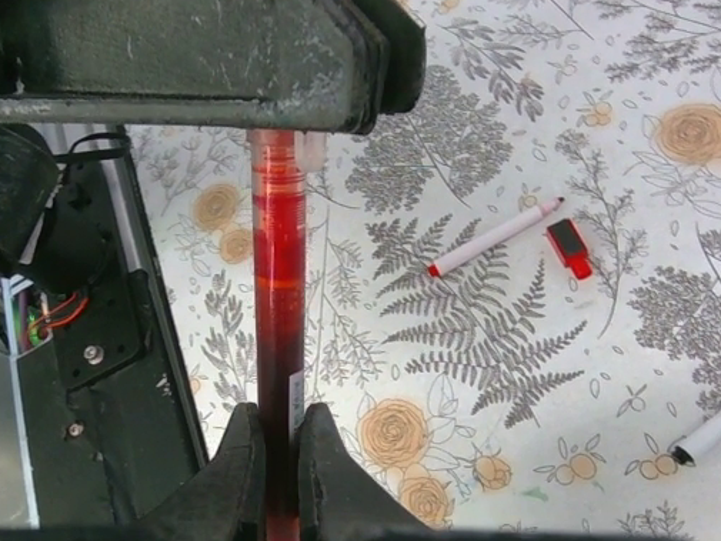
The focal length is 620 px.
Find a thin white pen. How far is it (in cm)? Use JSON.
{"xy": [523, 221], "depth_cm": 35.7}
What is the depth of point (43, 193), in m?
0.385
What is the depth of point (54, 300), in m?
0.466
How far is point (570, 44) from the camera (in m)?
0.388
